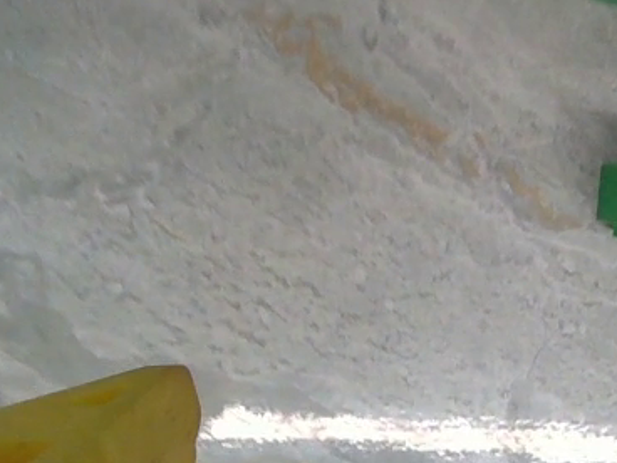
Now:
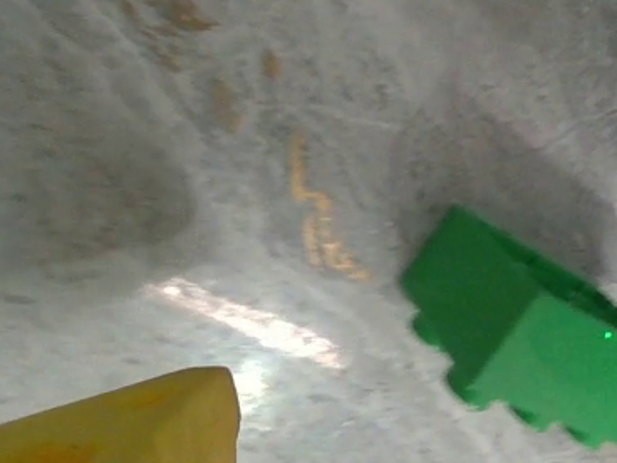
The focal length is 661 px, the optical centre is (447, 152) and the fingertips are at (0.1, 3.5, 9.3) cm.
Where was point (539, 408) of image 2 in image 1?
out of view
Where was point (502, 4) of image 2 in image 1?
[567, 57]
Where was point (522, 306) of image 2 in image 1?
out of view
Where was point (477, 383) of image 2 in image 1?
out of view
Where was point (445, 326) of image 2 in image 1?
out of view
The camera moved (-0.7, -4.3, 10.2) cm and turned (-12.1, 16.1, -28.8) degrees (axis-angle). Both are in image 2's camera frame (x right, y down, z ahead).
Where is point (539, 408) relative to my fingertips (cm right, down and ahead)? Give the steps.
Same point in image 1: out of view, so can't triangulate
Depth ≈ 11.1 cm
Right of the camera = (x - centre x) × depth / focal length = (539 - 447) × 11.1 / 661 = 1.5 cm
Down from the camera = (y - centre y) × depth / focal length = (408 - 152) × 11.1 / 661 = 4.3 cm
From the fingertips = (right, down, depth) - fingertips = (1.5, 4.3, 11.1) - (0.1, 3.5, 9.3) = (1.4, 0.8, 1.8) cm
Between the fingers? maybe
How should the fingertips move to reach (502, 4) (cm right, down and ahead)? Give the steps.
Same point in image 1: (567, 57)
Lens distortion: small
Corrected for the turn = (567, 57) rotated by (12.1, -16.1, 28.8) degrees = (455, -57)
Parallax in y = -57 - 4 = -61 px
Pixels from centre = -57 - 152 = -209 px
Depth = (focal length × move down - pixels from centre × move ahead) / parallax = (661 × (-4.3) - (-209) × 10.2) / (-61) = (-2842.3 - (-2131.8)) / (-61) = -710.5 / (-61) = 11.6 cm
Right of the camera = (x - centre x) × depth / focal length = (502 - 447) × 11.6 / 661 = 1.0 cm
Down from the camera = (y - centre y) × depth / focal length = (4 - 152) × 11.6 / 661 = -2.6 cm
From the fingertips = (right, down, depth) - fingertips = (1.0, -2.6, 11.6) - (0.1, 3.5, 9.3) = (0.9, -6.1, 2.3) cm
Between the fingers? no
